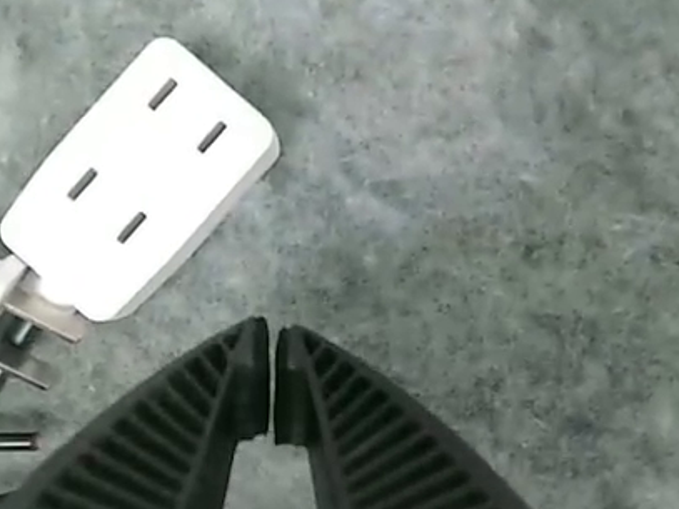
In camera coordinates, point 2,105 has a depth of 15 centimeters.
In this photo, of point 139,204 and point 573,367, the one closer to the camera is point 139,204.
Of point 516,279 and point 341,398, the one with the larger depth is point 516,279.
Relative to the camera, point 442,347 sits at a depth of 16 centimeters.
The segment joining point 139,204 and point 251,65 has a length of 4 centimeters.
The z-distance from the camera to point 251,65 is 16 centimeters.
Straight-line distance, point 2,105 to point 516,279: 11 centimeters.
